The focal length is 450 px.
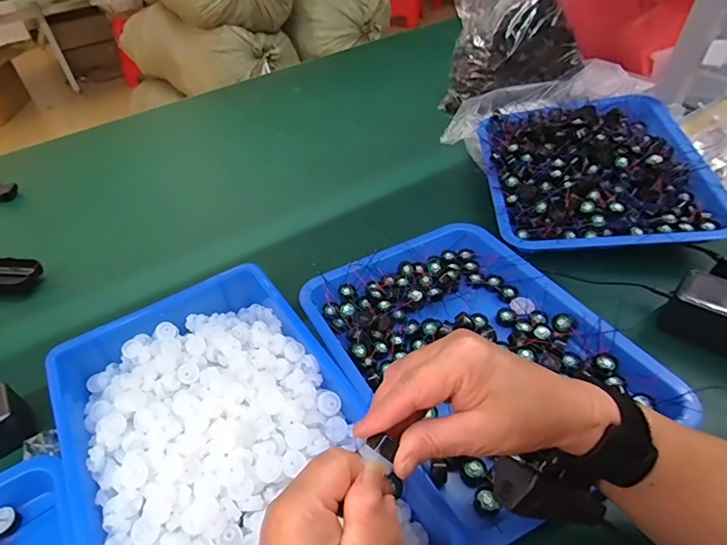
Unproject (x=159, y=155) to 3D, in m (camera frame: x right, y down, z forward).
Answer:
(-0.431, -0.244, 0.899)

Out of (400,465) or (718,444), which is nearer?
(400,465)

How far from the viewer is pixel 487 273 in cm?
57.0

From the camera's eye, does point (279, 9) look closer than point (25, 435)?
No

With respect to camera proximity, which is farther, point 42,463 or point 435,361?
point 42,463

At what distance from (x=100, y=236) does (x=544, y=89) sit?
877 millimetres

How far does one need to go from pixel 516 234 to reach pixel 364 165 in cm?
38.9

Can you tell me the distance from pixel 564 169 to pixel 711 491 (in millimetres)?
446

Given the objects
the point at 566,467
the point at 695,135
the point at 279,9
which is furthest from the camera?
the point at 279,9

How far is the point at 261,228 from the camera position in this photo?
949 mm

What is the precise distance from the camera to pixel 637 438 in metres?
0.274

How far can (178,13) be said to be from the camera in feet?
6.026

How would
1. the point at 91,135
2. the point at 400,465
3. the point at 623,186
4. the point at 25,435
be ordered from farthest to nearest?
the point at 91,135 → the point at 623,186 → the point at 25,435 → the point at 400,465

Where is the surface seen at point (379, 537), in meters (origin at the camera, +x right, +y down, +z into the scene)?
(0.007, 0.137, 0.226)

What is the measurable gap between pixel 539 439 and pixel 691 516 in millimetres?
127

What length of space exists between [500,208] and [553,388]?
16.35 inches

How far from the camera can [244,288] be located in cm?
52.6

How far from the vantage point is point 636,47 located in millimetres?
925

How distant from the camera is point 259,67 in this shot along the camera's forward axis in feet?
6.334

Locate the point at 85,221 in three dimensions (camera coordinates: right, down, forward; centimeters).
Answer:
(-55.1, -10.0, 82.5)

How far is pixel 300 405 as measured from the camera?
1.285 ft

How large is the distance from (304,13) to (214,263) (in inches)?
66.32

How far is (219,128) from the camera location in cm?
91.9
